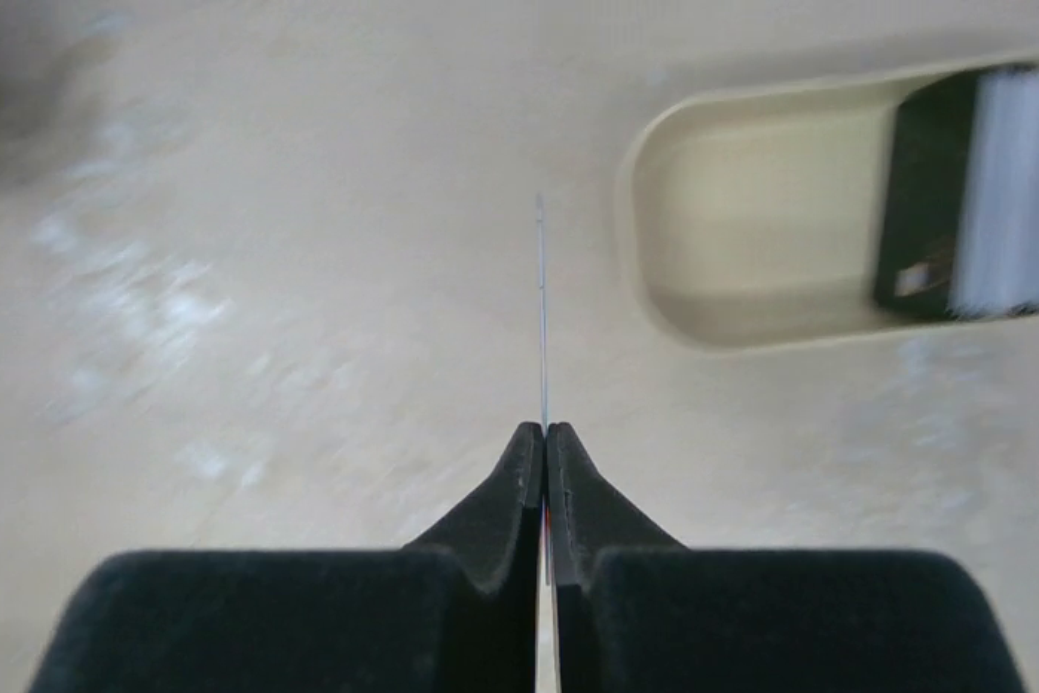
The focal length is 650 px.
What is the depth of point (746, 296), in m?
0.295
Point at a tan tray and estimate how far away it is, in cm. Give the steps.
Pixel: (751, 174)
Edge pixels: (798, 83), (826, 336)
Size in pixels = sqrt((826 - 798)^2 + (336 - 83)^2) = 255 px
Real size: about 11.3 cm
Depth = focal length * real size / size in pixels = 650 * 11.3 / 255 = 28.8 cm
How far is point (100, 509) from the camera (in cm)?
32.3
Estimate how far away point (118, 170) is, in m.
0.304
